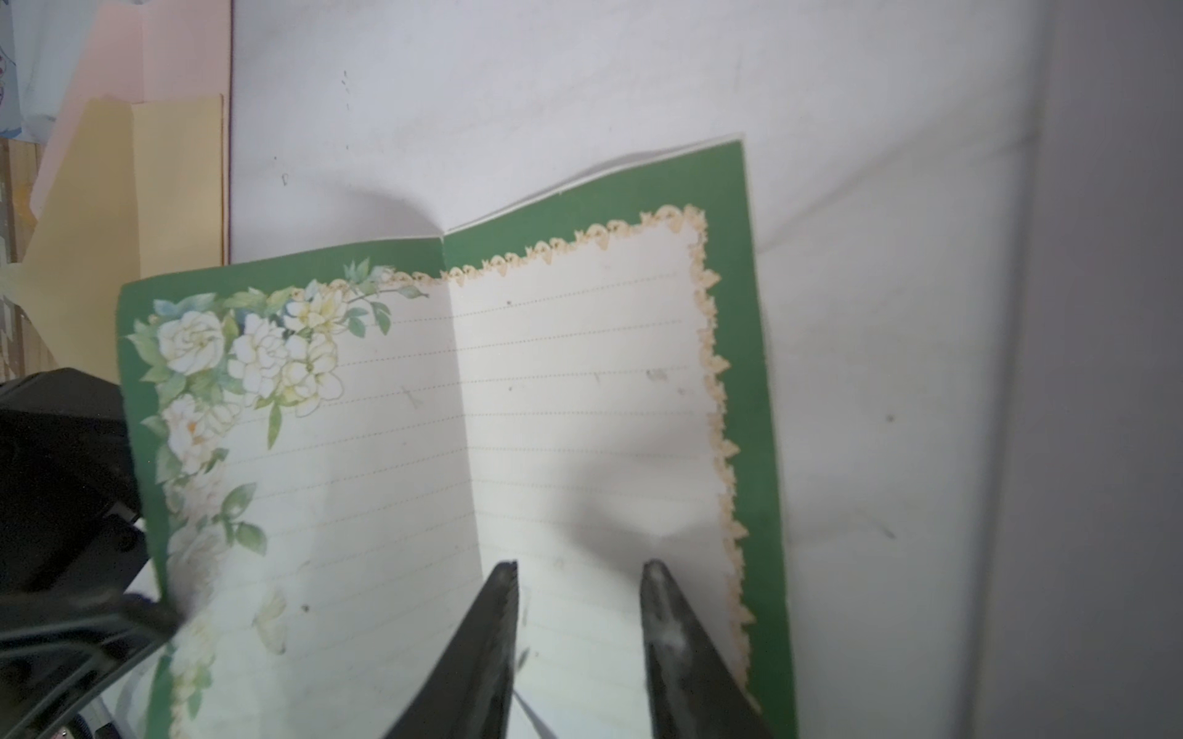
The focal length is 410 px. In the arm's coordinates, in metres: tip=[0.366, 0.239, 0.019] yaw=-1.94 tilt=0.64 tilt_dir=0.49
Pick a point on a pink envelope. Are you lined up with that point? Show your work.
Pink envelope: at (185, 58)
Spot straight below the gripper: (597, 571)
Gap right in the image ≈ -0.225 m
Gap up in the image ≈ 0.176 m
Image right, in the arm's axes = (cos(yaw), sin(yaw)) = (cos(-1.94), sin(-1.94)) = (-0.361, -0.933)
Image up, in the arm's axes = (-sin(yaw), cos(yaw)) = (0.933, -0.361)
Move = gap right × image right + gap up × image up = -0.225 × (-0.361, -0.933) + 0.176 × (0.933, -0.361) = (0.245, 0.146) m
Goal = tip + move = (0.366, 0.239) + (0.245, 0.146) = (0.611, 0.385) m
Length of the move = √(0.245² + 0.146²) = 0.285 m
Lined up (within 0.02 m)? 0.285 ≥ 0.02, so no
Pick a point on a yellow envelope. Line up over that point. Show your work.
Yellow envelope: at (114, 191)
Spot straight below the gripper: (597, 571)
Gap right in the image ≈ -0.299 m
Gap up in the image ≈ 0.124 m
Image right, in the arm's axes = (cos(yaw), sin(yaw)) = (cos(-1.94), sin(-1.94)) = (-0.361, -0.933)
Image up, in the arm's axes = (-sin(yaw), cos(yaw)) = (0.933, -0.361)
Move = gap right × image right + gap up × image up = -0.299 × (-0.361, -0.933) + 0.124 × (0.933, -0.361) = (0.224, 0.234) m
Goal = tip + move = (0.366, 0.239) + (0.224, 0.234) = (0.590, 0.473) m
Length of the move = √(0.224² + 0.234²) = 0.324 m
Already lined up (within 0.02 m)? 0.324 ≥ 0.02, so no
